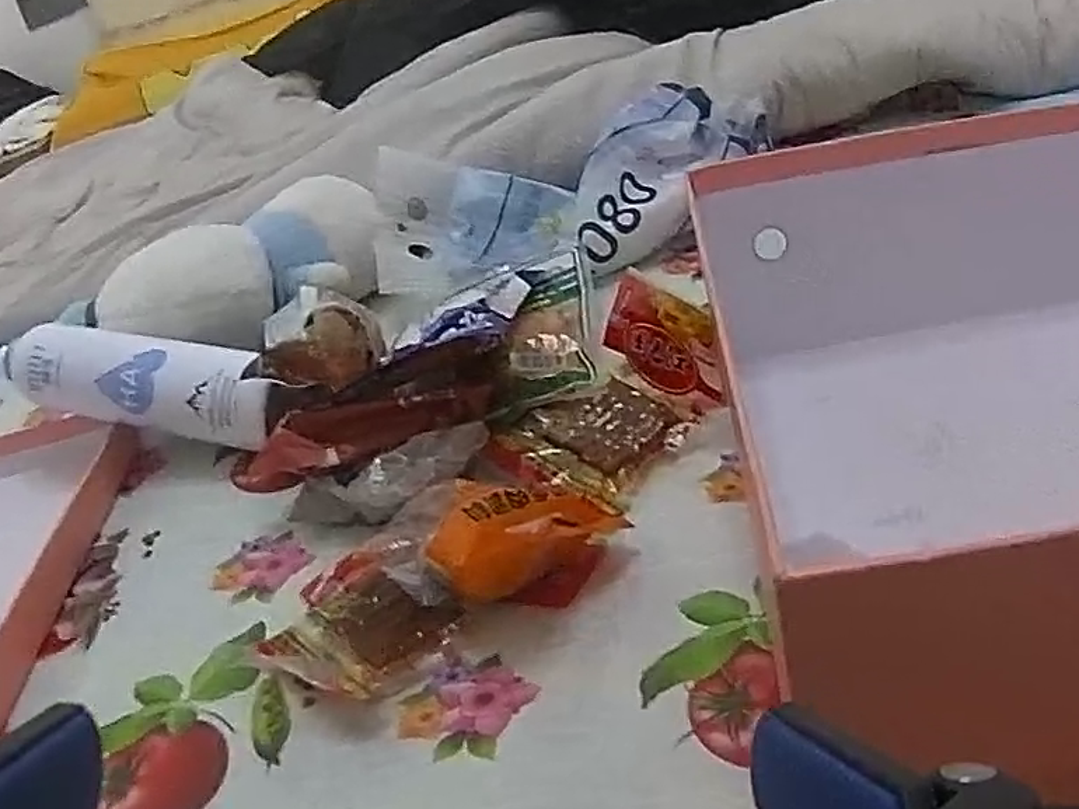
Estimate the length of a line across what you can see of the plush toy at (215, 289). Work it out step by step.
Actual size: about 20.8 cm
Endpoints: (115, 330), (386, 221)
Size in the image = sqrt((386 - 115)^2 + (330 - 221)^2) = 292 px
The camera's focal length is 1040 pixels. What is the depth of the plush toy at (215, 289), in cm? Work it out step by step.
Distance = focal length * actual size / size in the image = 1040 * 20.8 / 292 = 74.1 cm
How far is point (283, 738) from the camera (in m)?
0.421
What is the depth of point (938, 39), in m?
0.739
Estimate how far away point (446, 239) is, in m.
0.748
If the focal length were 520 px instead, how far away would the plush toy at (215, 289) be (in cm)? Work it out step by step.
Distance = focal length * actual size / size in the image = 520 * 20.8 / 292 = 37.0 cm
